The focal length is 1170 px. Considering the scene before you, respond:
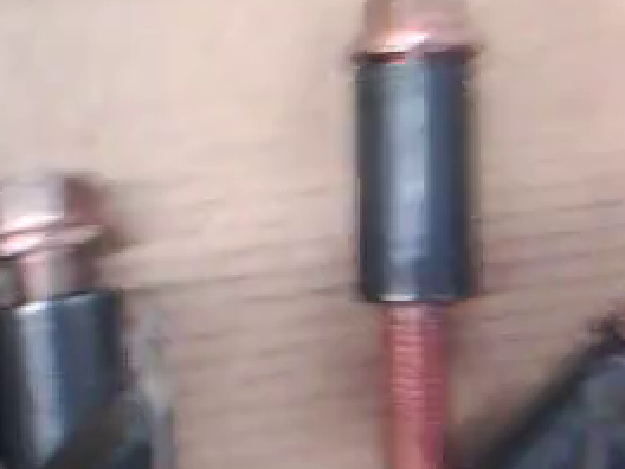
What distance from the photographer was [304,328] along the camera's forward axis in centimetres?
23.2

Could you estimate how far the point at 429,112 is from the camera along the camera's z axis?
221 millimetres

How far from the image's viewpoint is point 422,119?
0.221 meters

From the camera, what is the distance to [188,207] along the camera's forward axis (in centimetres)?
22.6

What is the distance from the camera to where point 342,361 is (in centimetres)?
23.4

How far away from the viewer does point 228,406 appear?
0.230m

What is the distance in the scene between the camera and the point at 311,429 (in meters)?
0.233

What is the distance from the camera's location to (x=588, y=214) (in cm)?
24.5
